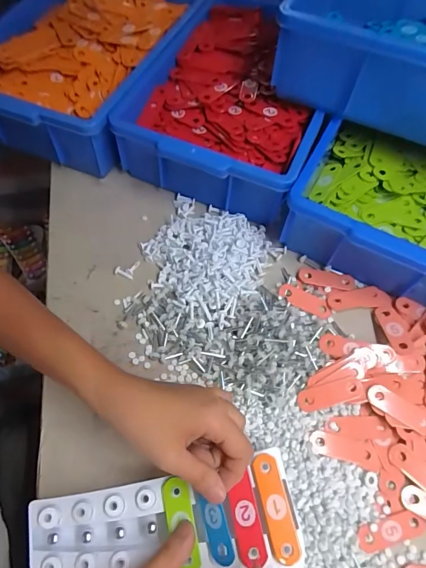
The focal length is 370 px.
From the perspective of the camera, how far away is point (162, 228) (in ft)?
1.597

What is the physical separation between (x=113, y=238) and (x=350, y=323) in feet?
1.047

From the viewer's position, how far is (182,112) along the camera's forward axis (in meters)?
0.510

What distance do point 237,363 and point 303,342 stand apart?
0.077 meters

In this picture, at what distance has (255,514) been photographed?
1.018 ft

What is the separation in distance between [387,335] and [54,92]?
54.7 cm

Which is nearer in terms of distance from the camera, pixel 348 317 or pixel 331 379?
pixel 331 379

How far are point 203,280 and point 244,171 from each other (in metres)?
0.132

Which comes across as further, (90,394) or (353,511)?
(353,511)

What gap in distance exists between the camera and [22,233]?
3.484ft

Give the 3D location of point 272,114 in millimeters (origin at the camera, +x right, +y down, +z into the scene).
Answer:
(76, -217, 496)

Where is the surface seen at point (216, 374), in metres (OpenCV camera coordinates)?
(0.002, 0.101, 0.401)

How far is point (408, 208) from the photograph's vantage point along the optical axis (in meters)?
0.493

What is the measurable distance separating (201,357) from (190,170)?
0.225 metres

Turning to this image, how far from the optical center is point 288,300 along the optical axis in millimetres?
449

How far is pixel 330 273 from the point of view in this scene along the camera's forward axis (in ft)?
1.562

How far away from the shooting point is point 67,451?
35.7 centimetres

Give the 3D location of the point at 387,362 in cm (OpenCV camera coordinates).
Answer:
(18.7, 8.7, 40.5)

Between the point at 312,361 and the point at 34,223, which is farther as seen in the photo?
the point at 34,223

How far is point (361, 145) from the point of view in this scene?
1.711ft

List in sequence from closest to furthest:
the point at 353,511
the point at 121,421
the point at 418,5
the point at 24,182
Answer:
the point at 121,421 → the point at 353,511 → the point at 418,5 → the point at 24,182

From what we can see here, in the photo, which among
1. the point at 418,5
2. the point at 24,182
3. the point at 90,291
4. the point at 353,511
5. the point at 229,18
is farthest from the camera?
the point at 24,182

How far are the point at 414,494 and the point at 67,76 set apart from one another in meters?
0.667
